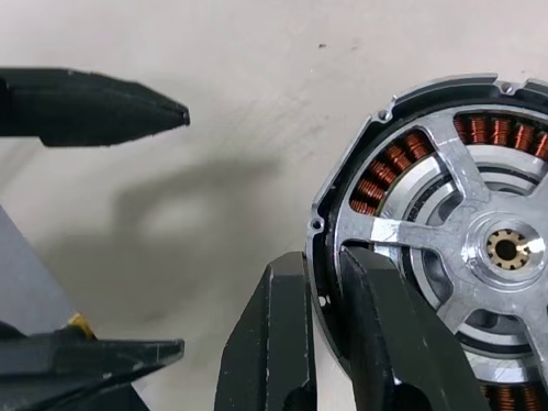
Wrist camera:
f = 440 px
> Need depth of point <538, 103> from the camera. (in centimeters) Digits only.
9.9
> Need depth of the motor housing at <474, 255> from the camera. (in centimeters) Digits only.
9.3
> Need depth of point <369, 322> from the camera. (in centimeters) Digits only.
7.3
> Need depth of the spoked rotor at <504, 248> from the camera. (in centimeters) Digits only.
9.3
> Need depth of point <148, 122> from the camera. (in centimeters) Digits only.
14.6
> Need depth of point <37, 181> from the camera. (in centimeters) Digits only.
22.3
